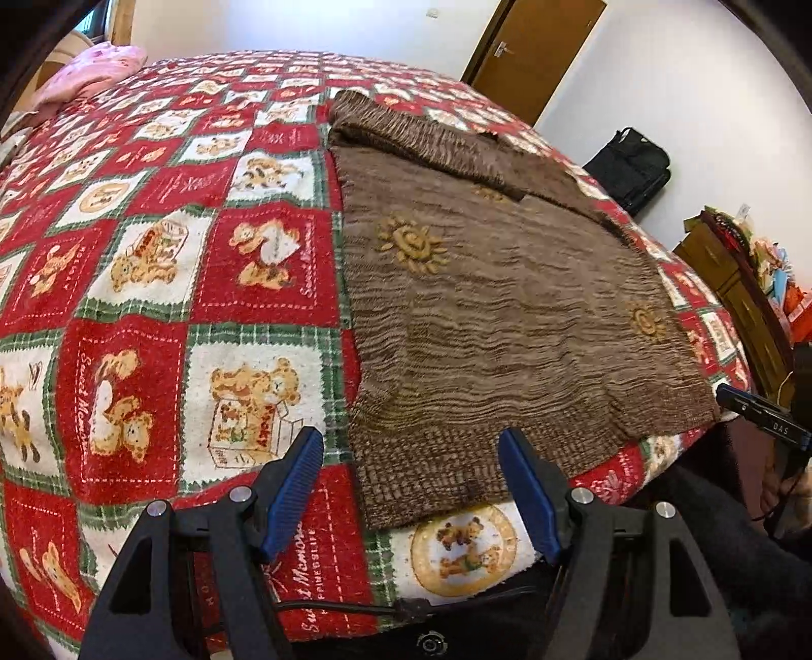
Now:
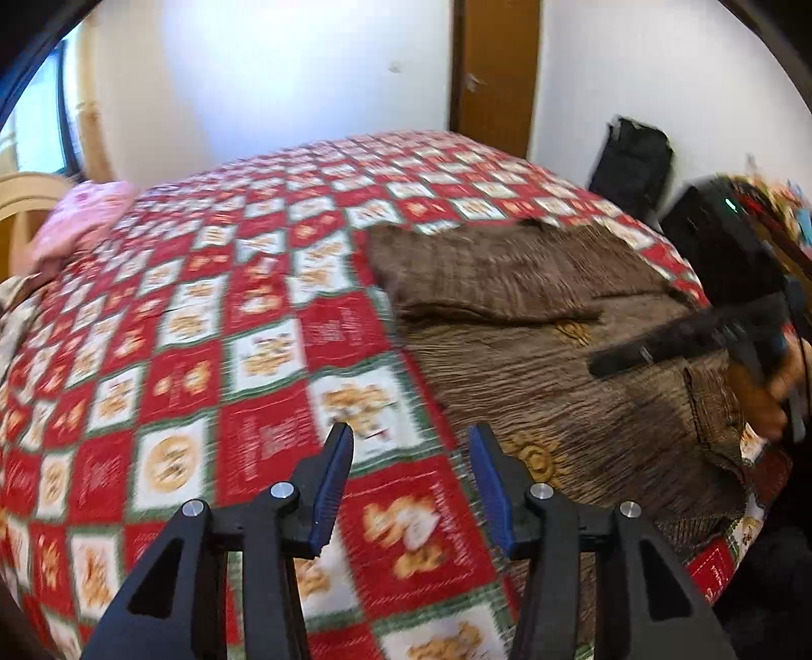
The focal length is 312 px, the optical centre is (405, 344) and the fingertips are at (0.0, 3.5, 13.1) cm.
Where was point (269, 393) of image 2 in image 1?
[205, 163]
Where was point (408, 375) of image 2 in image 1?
[325, 163]
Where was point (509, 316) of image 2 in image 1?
[431, 159]
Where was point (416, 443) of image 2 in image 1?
[307, 199]
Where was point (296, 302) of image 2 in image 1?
[256, 123]
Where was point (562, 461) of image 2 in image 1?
[442, 253]
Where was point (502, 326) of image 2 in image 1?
[424, 166]
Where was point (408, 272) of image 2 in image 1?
[358, 117]
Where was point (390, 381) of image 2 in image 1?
[307, 164]
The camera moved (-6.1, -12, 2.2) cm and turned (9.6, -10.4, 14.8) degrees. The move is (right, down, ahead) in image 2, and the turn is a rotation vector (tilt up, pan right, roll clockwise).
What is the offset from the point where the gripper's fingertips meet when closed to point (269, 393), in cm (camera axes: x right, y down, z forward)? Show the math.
In image 1: (205, 163)
Lens distortion: too large to triangulate
Estimated depth: about 23.1 cm
Right of the camera: about -11.0 cm
Down from the camera: about 3.9 cm
Offset = (right, down, depth) - fingertips = (-11.0, 3.9, 23.1) - (0.0, 3.5, 13.1) = (-11.0, 0.4, 10.0) cm
Between the fingers? no
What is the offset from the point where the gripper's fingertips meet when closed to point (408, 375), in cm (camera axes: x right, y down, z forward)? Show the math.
In image 1: (325, 163)
Lens distortion: too large to triangulate
Estimated depth: about 24.3 cm
Right of the camera = (x - centre x) * depth / focal length = (408 - 405) * 24.3 / 312 = 0.2 cm
Down from the camera = (y - centre y) * depth / focal length = (375 - 344) * 24.3 / 312 = 2.4 cm
Offset = (right, down, depth) - fingertips = (0.2, 2.4, 24.3) - (0.0, 3.5, 13.1) = (0.2, -1.1, 11.2) cm
Between the fingers? no
